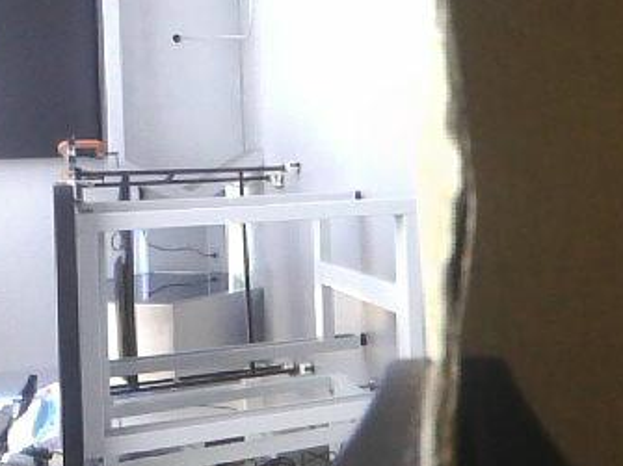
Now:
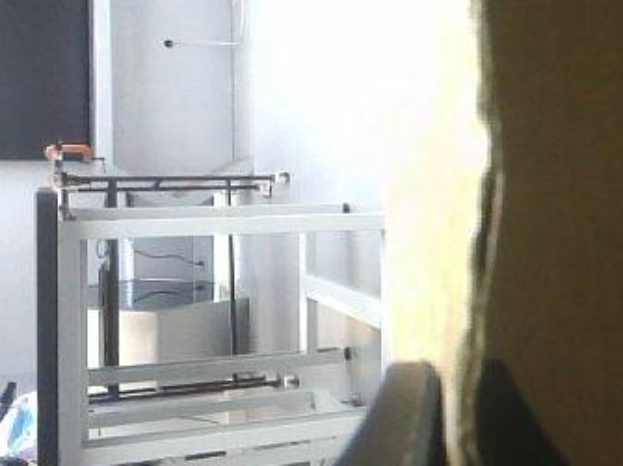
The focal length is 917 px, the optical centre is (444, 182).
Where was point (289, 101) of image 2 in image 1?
[297, 91]
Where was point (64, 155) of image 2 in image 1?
[77, 150]
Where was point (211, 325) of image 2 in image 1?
[226, 315]
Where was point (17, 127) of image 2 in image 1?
[28, 125]
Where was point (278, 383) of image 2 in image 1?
[294, 370]
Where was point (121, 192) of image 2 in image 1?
[134, 186]
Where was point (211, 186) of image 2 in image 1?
[223, 178]
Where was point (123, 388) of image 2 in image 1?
[142, 379]
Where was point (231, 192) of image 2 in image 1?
[243, 183]
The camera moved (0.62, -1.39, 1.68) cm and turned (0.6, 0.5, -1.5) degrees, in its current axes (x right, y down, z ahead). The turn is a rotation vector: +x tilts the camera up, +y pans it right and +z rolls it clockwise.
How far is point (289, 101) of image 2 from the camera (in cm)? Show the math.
In image 1: (297, 91)
Lens distortion: small
Corrected for the turn = (297, 91) rotated by (-0.6, -0.5, 1.5) degrees = (291, 97)
Parallax in y = 97 − 101 = -4 px, too small to triangulate
Depth ≈ 341.7 cm
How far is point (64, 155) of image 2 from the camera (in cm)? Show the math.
In image 1: (77, 150)
Lens distortion: small
Corrected for the turn = (77, 150) rotated by (-0.6, -0.5, 1.5) degrees = (69, 150)
Parallax in x = 69 − 64 = 5 px, too small to triangulate
Depth ≈ 340.1 cm
